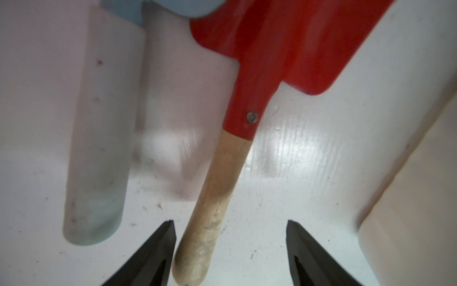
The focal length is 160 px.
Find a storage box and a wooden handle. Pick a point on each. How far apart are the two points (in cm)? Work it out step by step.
Storage box: at (408, 223), depth ≈ 9.5 cm
Wooden handle: at (213, 197), depth ≈ 8.0 cm
Difference across the image ≈ 11.7 cm
Depth difference = 9.5 − 8.0 = 1.5 cm
Straight-line distance = √(difference across the image² + depth difference²) = √(11.7² + 1.5²) = 11.8 cm
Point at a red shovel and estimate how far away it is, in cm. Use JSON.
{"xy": [284, 44], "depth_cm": 6.7}
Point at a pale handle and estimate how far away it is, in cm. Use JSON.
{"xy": [96, 173], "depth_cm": 6.7}
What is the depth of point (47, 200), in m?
0.117
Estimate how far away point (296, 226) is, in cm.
8.7
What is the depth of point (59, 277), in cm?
17.6
